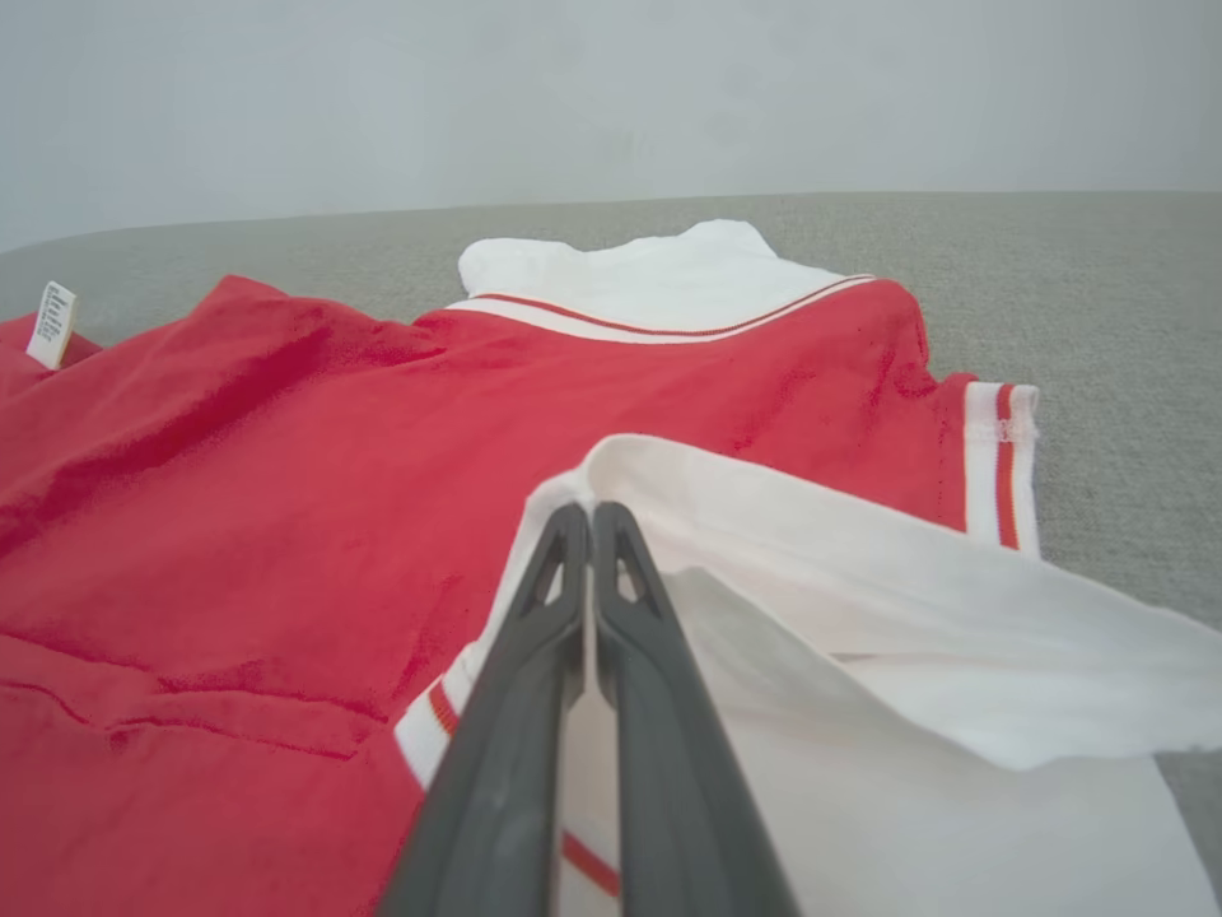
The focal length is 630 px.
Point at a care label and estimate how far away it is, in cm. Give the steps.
Pixel: (55, 316)
Edges: (42, 363), (64, 287)
Apparent span = √((64 - 42)² + (363 - 287)²) = 79 px
True span ≈ 3.1 cm
Depth = focal length × true span / apparent span = 630 × 3.1 / 79 = 24.7 cm
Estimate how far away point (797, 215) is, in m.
0.313
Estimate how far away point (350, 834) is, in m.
0.118
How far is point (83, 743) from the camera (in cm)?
14.0
